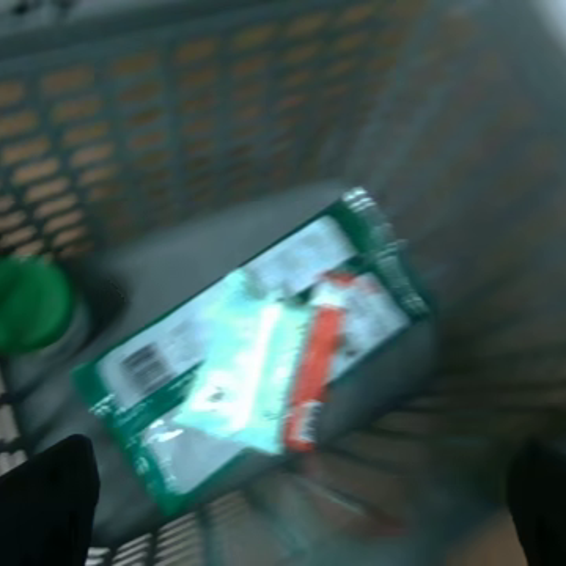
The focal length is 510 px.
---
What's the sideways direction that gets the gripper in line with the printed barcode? left
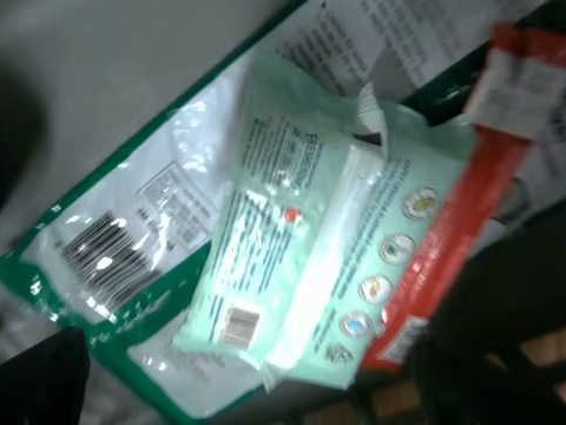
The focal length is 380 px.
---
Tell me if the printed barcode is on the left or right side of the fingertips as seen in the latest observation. left
